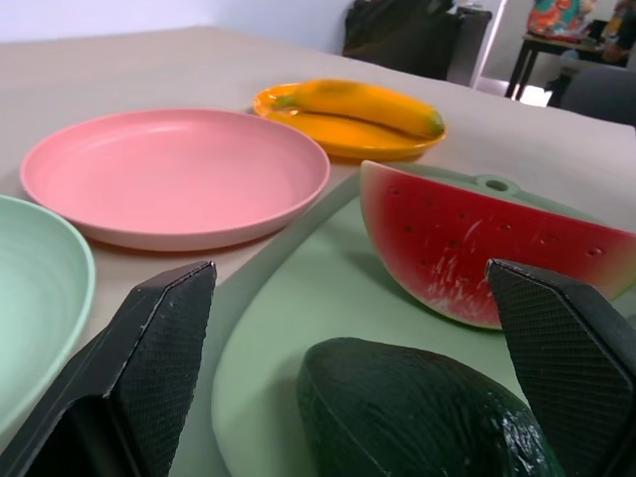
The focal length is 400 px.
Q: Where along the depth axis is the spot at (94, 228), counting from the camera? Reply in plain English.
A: The depth is 195 mm.
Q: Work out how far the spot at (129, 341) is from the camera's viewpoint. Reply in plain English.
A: I'd say 62 mm.
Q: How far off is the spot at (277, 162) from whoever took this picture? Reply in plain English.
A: I'd say 317 mm.
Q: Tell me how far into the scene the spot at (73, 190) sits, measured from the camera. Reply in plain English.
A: 247 mm or so.
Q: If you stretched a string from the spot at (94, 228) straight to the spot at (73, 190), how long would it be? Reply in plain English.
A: 73 mm or so.
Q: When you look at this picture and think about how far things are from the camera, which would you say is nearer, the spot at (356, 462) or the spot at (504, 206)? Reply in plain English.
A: The spot at (356, 462), by the look of it.
